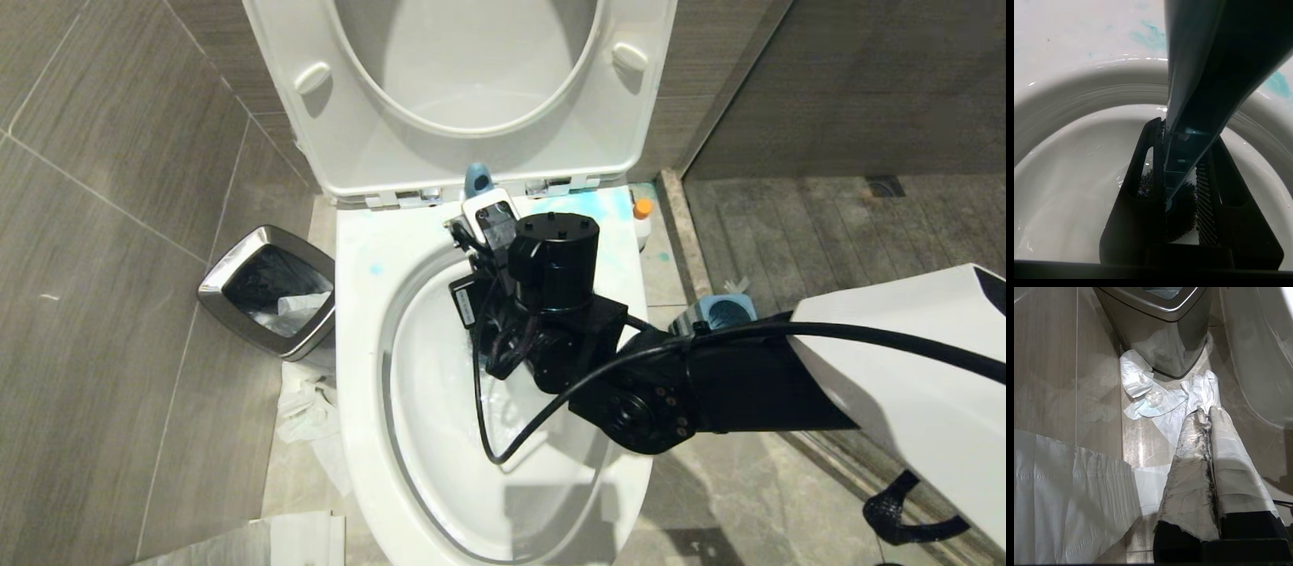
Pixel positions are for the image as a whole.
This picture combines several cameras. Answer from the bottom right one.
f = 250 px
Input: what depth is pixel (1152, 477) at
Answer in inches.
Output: About 22.3 inches
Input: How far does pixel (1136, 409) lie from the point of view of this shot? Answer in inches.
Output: About 24.5 inches
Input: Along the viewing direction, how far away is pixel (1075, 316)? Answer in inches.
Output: About 15.9 inches
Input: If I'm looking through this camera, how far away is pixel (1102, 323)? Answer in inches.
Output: About 21.6 inches
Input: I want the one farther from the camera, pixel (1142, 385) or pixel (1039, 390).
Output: Pixel (1142, 385)
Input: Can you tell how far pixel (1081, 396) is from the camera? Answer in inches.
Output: About 15.2 inches
